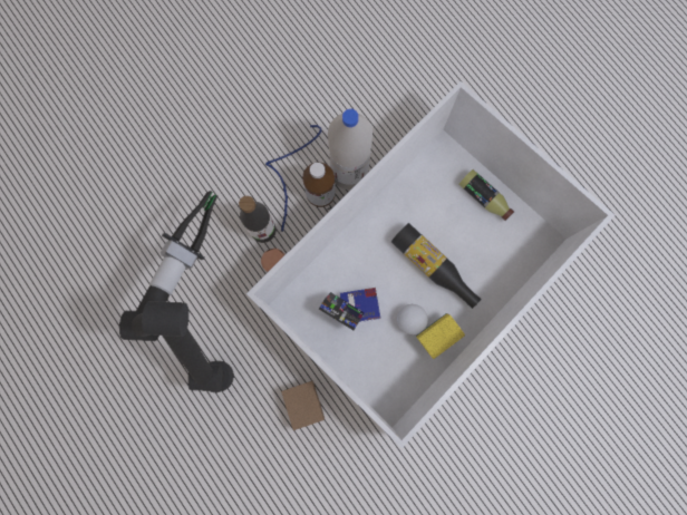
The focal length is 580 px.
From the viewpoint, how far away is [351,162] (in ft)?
3.855

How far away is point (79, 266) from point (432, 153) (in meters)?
0.855

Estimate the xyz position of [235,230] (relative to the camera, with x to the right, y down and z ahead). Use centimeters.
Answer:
(-24.8, -6.3, 134.3)

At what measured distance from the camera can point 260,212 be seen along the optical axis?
3.853 ft

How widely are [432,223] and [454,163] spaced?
0.156 meters

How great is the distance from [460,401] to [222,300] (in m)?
0.573

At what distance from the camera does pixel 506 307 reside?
126.5 cm

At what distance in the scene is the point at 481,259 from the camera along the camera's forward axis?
132.6 centimetres

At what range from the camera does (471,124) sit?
1.256 metres

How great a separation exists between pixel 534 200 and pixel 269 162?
2.010ft

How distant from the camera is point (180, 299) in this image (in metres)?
1.315

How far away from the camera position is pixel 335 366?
1284 mm

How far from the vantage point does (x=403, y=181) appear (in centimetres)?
136.0

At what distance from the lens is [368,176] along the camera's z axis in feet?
3.727

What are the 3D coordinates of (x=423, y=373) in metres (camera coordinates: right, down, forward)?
(0.175, 0.256, 1.280)

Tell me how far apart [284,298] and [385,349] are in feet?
0.826

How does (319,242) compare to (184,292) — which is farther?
(184,292)

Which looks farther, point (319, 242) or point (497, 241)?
point (497, 241)

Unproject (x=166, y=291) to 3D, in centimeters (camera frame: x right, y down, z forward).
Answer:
(-31.6, 6.1, 104.1)

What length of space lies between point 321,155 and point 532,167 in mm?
478
